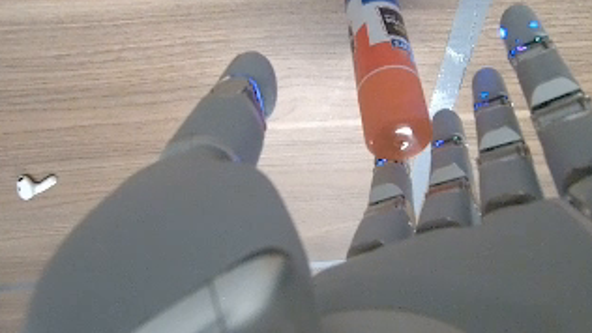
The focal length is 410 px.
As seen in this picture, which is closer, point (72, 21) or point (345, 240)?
point (72, 21)

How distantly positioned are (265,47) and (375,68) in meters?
0.11

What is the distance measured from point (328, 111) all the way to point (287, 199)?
0.387 ft

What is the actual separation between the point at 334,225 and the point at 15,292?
0.40 metres

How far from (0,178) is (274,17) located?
26.9 centimetres

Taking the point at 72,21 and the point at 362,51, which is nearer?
the point at 362,51

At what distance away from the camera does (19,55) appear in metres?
0.26

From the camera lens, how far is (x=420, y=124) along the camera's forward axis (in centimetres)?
15.4

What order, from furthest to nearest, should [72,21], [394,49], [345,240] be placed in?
[345,240], [72,21], [394,49]

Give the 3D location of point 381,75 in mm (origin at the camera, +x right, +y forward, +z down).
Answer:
(35, 163, -34)

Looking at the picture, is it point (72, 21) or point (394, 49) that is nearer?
point (394, 49)

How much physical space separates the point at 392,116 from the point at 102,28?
0.18m

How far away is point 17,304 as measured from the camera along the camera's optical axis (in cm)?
56.4

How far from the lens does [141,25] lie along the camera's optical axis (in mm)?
239

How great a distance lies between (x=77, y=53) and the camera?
25.5 centimetres

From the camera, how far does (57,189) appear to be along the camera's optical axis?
0.37 metres

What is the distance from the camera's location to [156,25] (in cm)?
23.9

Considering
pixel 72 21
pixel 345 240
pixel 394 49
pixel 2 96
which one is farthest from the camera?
pixel 345 240

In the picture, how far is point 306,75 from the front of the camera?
273 mm

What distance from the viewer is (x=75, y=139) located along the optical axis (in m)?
0.32

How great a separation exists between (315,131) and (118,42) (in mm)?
146

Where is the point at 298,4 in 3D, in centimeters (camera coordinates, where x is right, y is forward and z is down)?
(0.2, 22.9, -8.5)

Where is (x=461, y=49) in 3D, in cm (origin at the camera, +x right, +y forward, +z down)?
(10.8, 25.7, -7.0)
